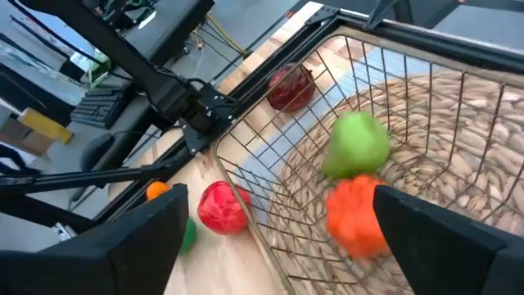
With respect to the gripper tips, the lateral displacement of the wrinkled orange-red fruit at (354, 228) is 8 centimeters right.
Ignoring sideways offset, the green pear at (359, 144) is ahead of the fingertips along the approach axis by 19 centimeters.
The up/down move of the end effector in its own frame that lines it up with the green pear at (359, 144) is 5 centimeters down.
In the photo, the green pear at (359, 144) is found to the right of the gripper.
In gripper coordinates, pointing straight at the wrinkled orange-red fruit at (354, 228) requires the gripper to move down.
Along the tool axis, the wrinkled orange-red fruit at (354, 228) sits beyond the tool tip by 11 centimeters.
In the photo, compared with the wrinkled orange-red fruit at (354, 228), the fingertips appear higher.
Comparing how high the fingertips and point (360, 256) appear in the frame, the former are higher.
